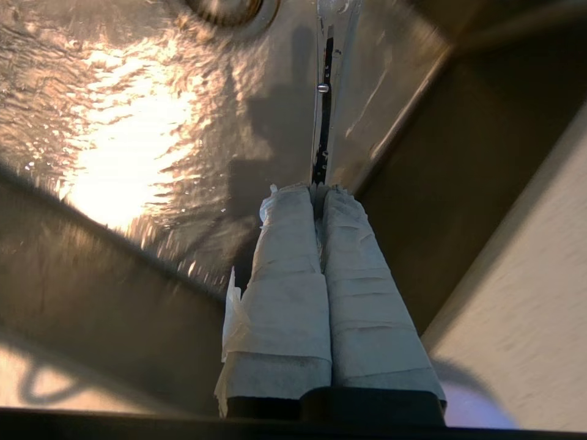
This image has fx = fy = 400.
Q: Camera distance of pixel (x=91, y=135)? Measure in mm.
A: 384 mm or so.
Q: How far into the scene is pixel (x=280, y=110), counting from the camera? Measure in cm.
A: Close to 43.6 cm.
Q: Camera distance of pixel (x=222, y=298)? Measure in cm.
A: Somewhere near 42.7 cm.
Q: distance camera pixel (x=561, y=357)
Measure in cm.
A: I'd say 28.2 cm.
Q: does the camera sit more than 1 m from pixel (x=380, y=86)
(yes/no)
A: no
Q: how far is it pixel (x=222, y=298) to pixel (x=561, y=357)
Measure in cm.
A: About 30.1 cm apart.
